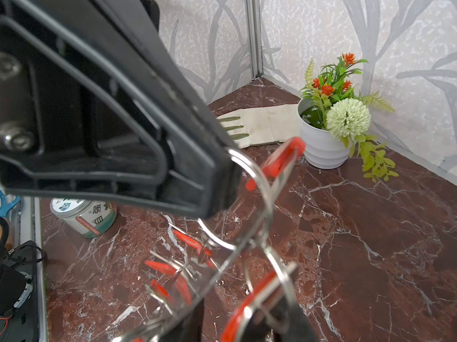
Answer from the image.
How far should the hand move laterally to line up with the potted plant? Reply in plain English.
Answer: It comes to 6 inches right.
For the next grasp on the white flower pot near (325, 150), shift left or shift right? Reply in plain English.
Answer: Should be right.
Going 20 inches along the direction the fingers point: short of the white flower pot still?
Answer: No
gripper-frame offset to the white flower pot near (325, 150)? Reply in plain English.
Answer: Go 7 inches right, 5 inches down and 14 inches forward.
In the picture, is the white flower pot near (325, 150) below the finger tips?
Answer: No.
